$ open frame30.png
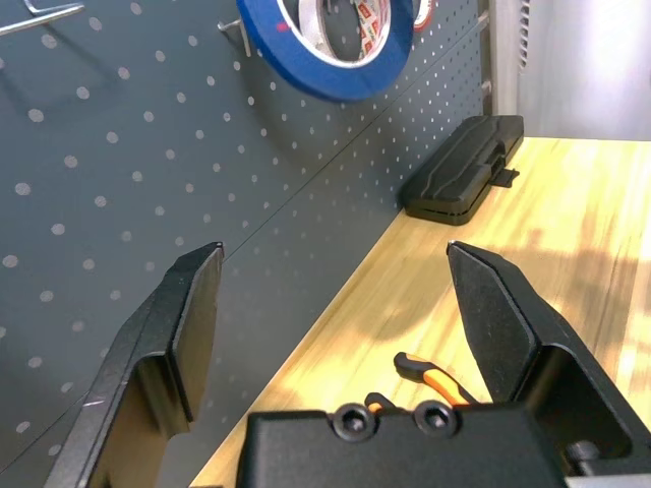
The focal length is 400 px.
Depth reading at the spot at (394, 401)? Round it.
30 centimetres
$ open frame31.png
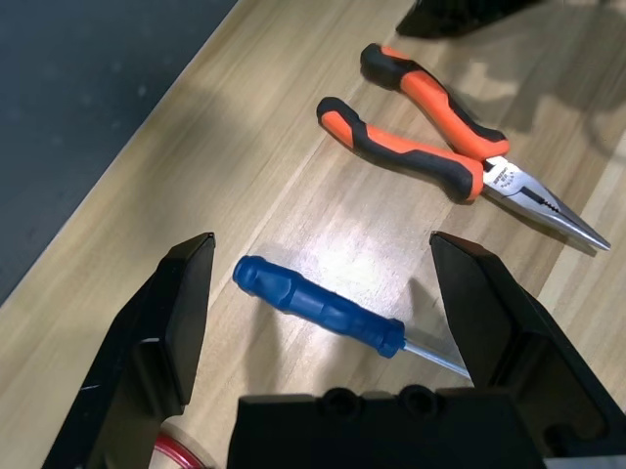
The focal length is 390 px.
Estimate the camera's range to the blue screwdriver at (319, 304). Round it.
18 centimetres
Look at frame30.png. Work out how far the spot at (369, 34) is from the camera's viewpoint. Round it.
36 centimetres
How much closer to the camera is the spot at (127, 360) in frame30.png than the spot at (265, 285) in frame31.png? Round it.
11 centimetres
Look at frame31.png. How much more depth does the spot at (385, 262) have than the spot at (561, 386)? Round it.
12 centimetres
